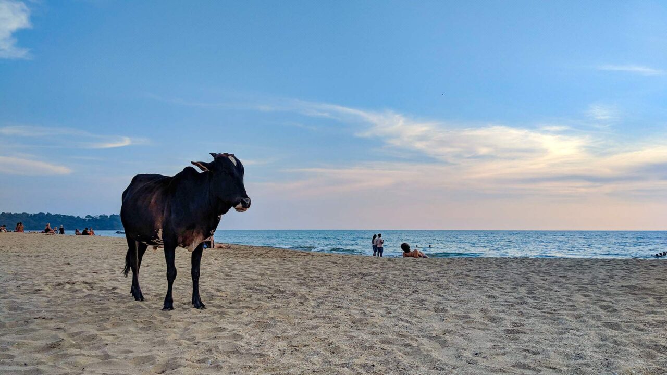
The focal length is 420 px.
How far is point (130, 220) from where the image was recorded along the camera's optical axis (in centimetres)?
725

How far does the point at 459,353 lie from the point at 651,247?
5882 centimetres

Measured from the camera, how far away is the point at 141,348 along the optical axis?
467cm

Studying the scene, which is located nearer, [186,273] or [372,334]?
[372,334]

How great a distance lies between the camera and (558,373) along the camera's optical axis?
12.9 ft

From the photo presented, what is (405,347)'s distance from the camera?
475cm

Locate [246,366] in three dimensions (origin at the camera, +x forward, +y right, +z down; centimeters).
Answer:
(410, -84, 174)

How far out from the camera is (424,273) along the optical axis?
1176cm

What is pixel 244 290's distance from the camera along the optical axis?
28.7 ft

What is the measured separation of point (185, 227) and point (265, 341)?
2637mm

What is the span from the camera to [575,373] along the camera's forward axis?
12.9 feet

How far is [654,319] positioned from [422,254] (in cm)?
1320

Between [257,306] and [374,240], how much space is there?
1688cm

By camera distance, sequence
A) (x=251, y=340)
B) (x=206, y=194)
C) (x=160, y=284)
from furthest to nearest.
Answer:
(x=160, y=284) → (x=206, y=194) → (x=251, y=340)

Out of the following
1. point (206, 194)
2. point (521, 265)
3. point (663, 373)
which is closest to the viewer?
point (663, 373)

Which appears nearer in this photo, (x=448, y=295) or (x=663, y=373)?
(x=663, y=373)

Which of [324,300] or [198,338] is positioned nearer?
[198,338]

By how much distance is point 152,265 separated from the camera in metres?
13.2

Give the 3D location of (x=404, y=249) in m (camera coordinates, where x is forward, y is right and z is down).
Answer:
(19.36, 3.25, 2.85)

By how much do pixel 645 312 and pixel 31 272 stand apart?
13112mm

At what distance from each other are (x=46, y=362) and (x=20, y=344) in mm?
867

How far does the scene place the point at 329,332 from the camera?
5.40 meters

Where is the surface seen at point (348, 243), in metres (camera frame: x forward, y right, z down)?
(61.19, 2.15, 8.10)
